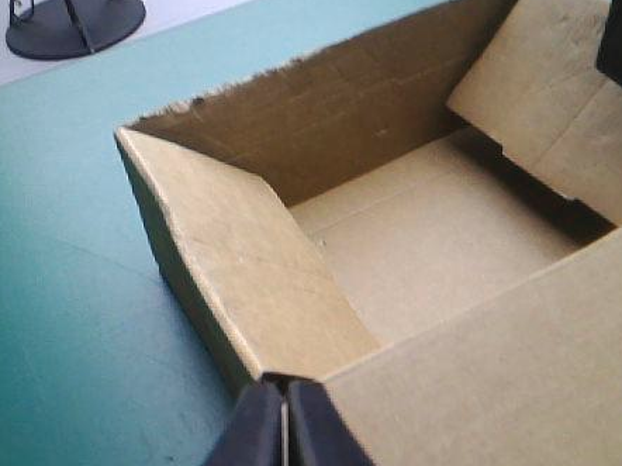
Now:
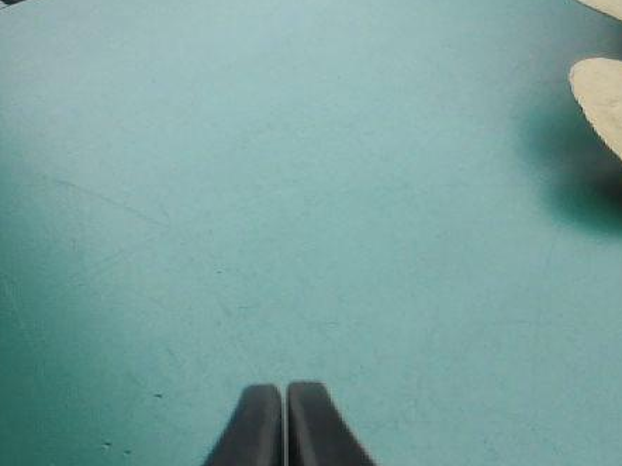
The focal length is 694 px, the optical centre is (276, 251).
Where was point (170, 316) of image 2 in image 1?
[181, 380]
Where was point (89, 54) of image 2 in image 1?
[104, 123]
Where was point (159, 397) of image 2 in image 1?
[171, 460]
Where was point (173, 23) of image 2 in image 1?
[183, 93]
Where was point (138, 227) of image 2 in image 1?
[150, 292]
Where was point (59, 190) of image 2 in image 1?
[76, 256]
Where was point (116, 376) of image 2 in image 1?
[129, 439]
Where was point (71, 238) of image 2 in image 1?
[86, 303]
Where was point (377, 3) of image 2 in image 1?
hidden
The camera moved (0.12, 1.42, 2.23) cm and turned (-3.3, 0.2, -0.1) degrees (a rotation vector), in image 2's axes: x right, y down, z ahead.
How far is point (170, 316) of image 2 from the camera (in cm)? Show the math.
Match in image 1: (181, 380)
Lens distortion: small
Without the rotation = (181, 380) rotated by (3.3, -0.2, 0.1) degrees = (179, 339)
Disparity in y = 339 - 316 = 23 px
Pixels from centre = 339 - 251 = 88 px
Depth = (focal length * move down - pixels from centre * move ahead) / disparity = (694 * 1.42 - 88 * 2.23) / 23 = (985.48 - 196.24) / 23 = 789.24 / 23 = 34.3 cm
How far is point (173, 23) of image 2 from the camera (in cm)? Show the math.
Match in image 1: (183, 93)
Lens distortion: small
Without the rotation = (183, 93) rotated by (3.3, -0.2, 0.1) degrees = (179, 50)
Disparity in y = 50 - 23 = 27 px
Pixels from centre = 50 - 251 = -201 px
Depth = (focal length * move down - pixels from centre * move ahead) / disparity = (694 * 1.42 - (-201) * 2.23) / 27 = (985.48 - (-448.23)) / 27 = 1433.71 / 27 = 53.1 cm
